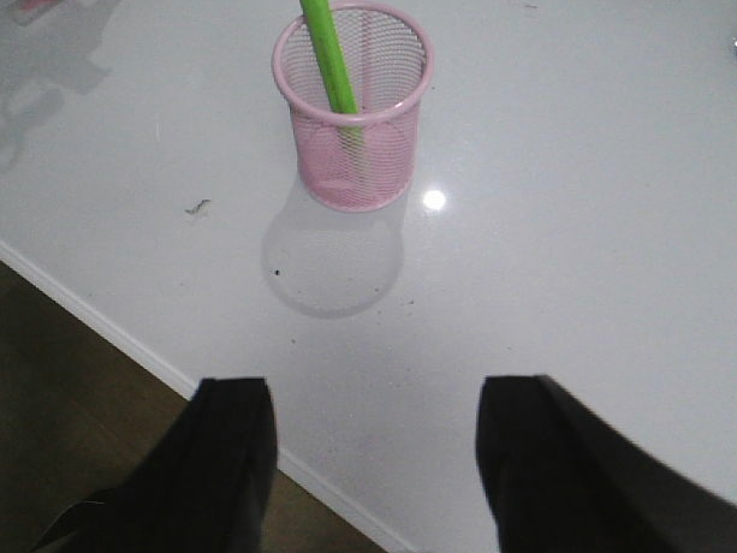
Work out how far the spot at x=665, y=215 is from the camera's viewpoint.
0.401 metres

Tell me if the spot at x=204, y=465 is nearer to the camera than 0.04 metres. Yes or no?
no

